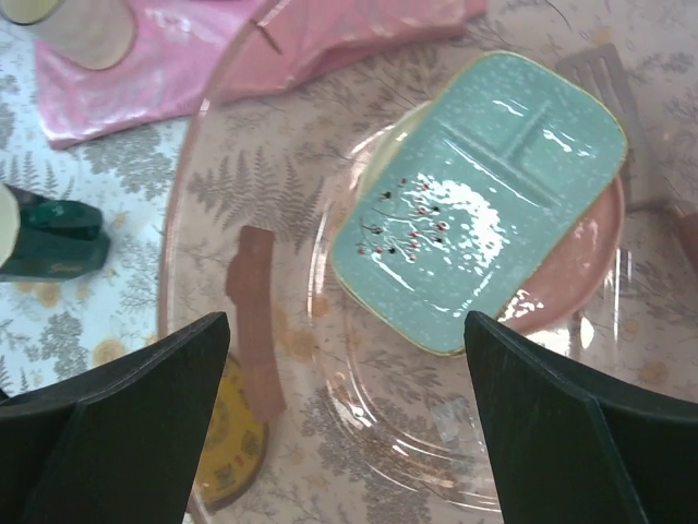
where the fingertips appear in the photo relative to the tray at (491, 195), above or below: Below.
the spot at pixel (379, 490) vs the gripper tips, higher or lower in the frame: Lower.
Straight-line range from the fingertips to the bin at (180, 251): 5.6 inches.
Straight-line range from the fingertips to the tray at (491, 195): 8.7 inches.
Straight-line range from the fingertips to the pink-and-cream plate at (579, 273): 10.3 inches.
